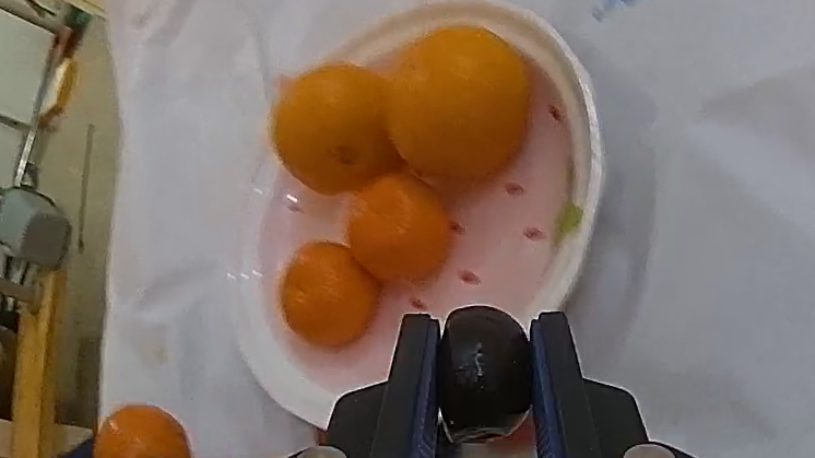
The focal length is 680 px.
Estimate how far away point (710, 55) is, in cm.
23.2
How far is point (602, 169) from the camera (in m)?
0.230
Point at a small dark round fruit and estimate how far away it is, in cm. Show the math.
Location: (484, 347)
Edges: (484, 306), (484, 438)
Apparent size = 438 − 306 = 132 px
True size ≈ 2.4 cm
Depth = focal length × true size ÷ apparent size = 680 × 2.4 ÷ 132 = 12.4 cm
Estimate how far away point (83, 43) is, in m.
2.220
